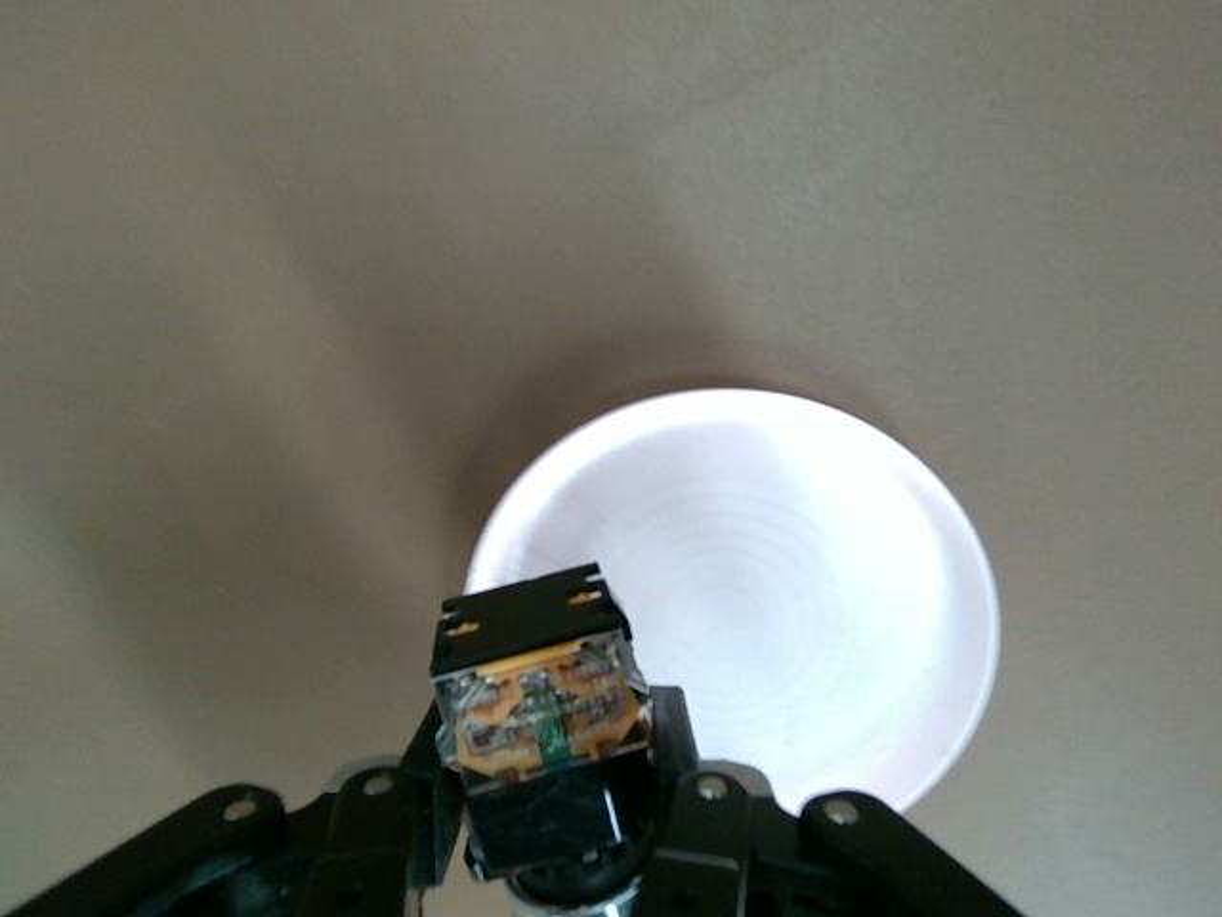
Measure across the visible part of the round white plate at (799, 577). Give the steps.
Physical size ~ 17.5 cm
Edges: (567, 435), (976, 724)
Size in the image = sqrt((976 - 567)**2 + (724 - 435)**2) = 501 px
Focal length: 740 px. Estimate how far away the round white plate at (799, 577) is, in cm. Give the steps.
Distance = focal length * physical size / size in the image = 740 * 17.5 / 501 = 25.8 cm
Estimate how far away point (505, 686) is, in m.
0.131
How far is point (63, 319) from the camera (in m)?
0.265
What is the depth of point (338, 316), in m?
0.257
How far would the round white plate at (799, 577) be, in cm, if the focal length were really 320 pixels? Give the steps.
Distance = focal length * physical size / size in the image = 320 * 17.5 / 501 = 11.2 cm
